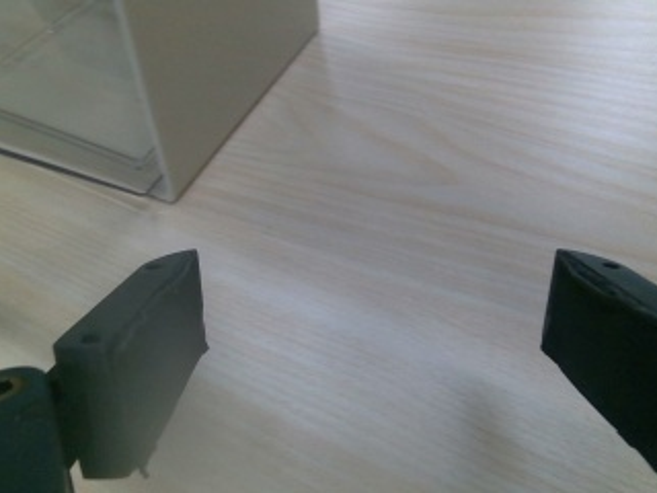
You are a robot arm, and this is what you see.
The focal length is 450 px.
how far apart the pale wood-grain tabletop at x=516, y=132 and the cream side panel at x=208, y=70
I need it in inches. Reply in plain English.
Just about 4.9 inches.
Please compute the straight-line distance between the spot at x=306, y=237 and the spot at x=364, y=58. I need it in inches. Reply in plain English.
About 4.2 inches apart.
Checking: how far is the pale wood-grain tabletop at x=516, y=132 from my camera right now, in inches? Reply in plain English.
It's about 7.2 inches away.
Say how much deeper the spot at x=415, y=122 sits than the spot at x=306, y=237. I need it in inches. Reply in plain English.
1.1 inches, approximately.
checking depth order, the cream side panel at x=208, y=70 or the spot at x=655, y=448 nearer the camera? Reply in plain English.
The spot at x=655, y=448 is closest.
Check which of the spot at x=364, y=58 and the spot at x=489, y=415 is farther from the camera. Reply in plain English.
The spot at x=364, y=58 is further.
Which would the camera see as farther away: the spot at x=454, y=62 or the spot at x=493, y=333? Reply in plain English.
The spot at x=454, y=62 is more distant.
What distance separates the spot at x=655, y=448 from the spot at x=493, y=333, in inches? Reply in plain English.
About 2.7 inches, straight-line.
